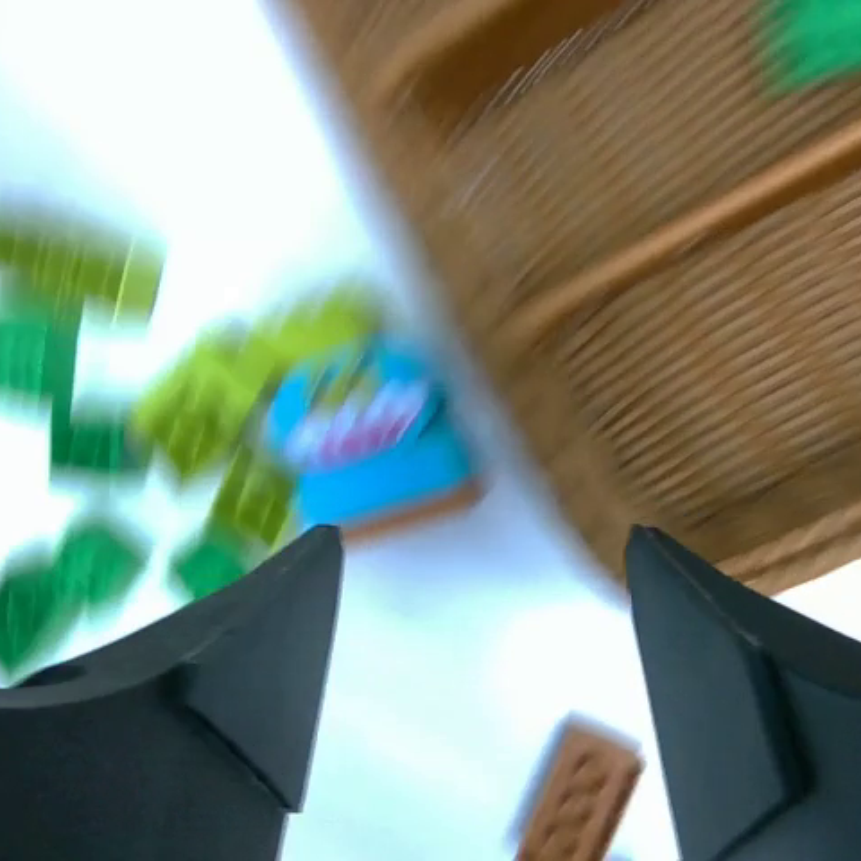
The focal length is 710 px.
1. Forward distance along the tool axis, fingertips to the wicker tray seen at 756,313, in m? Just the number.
0.112
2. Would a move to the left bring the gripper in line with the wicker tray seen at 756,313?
no
